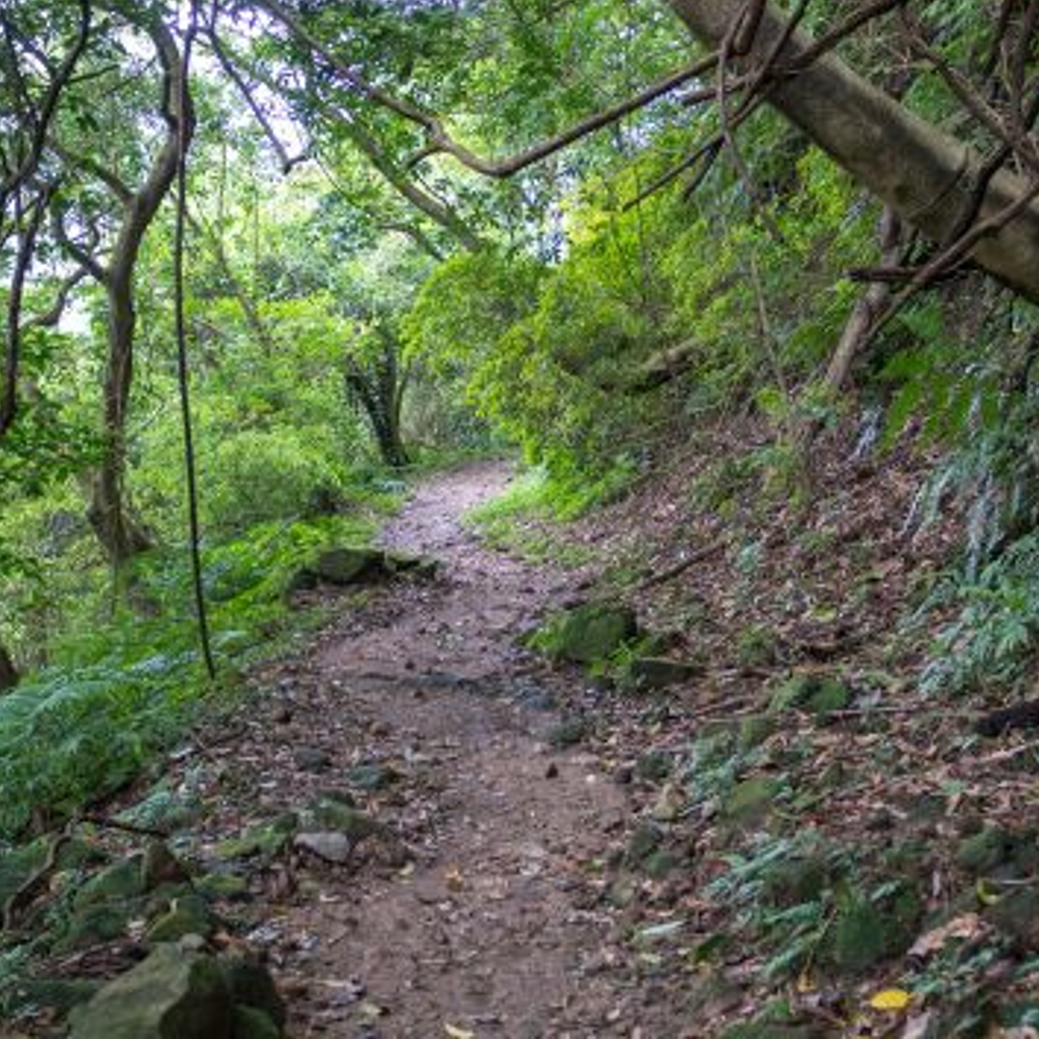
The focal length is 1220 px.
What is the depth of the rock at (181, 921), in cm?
435.2
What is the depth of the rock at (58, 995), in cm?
395.9
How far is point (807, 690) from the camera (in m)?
5.32
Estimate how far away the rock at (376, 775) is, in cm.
607.4
